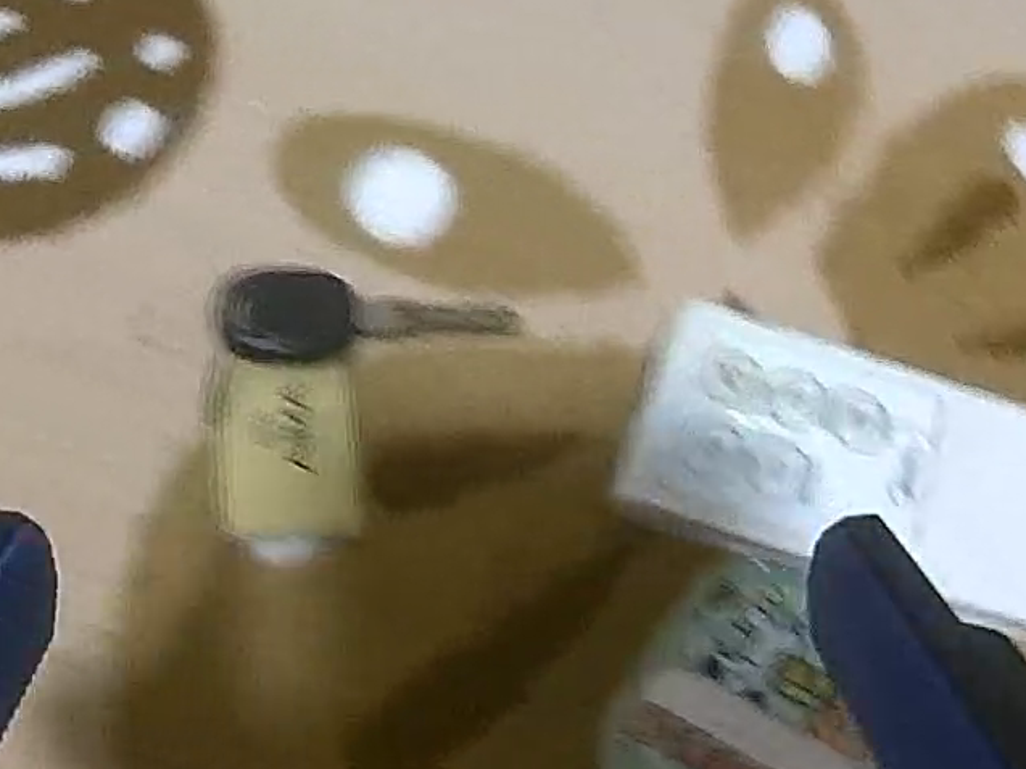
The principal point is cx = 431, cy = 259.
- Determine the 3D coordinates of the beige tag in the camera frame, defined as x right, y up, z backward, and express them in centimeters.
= [-3.1, -4.3, -20.8]
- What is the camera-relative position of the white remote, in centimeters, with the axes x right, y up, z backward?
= [9.2, -4.6, -18.8]
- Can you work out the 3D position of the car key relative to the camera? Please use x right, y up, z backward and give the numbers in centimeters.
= [-2.9, -1.4, -22.2]
